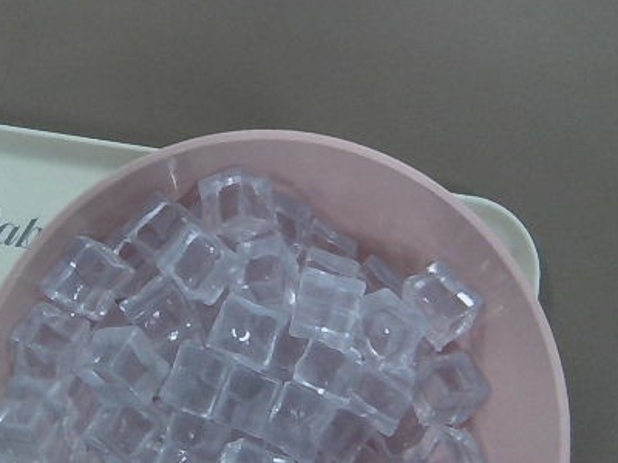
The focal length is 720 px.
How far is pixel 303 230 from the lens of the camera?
0.29 metres

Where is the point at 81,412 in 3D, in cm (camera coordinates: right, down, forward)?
(-8.1, 6.5, 25.2)

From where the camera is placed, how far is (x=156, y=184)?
0.25 meters

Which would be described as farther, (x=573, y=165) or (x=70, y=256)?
(x=573, y=165)

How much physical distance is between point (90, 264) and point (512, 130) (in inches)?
8.49

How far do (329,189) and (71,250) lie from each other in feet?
0.33

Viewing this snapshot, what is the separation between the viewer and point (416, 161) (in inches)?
13.83

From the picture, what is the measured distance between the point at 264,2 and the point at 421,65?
82 mm

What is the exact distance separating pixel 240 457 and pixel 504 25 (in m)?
0.24

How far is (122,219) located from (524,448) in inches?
6.58

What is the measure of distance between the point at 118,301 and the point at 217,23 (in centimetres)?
15.3

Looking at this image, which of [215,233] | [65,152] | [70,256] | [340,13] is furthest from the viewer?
[340,13]

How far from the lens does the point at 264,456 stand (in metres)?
0.27

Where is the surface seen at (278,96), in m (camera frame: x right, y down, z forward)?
(-0.015, -0.065, 0.344)

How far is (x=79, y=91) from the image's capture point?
1.087 feet

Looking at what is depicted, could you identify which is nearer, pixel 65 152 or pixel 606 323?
pixel 65 152

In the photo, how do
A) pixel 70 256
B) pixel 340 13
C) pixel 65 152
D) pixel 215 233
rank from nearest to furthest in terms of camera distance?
pixel 70 256 < pixel 215 233 < pixel 65 152 < pixel 340 13

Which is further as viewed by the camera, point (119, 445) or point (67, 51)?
point (67, 51)

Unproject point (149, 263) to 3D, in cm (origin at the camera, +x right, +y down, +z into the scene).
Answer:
(-5.9, 1.2, 26.3)

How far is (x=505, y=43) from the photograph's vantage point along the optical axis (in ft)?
1.19

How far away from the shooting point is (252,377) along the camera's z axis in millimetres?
265

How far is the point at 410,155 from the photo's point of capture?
1.151 feet

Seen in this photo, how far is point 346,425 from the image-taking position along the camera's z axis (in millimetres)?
277
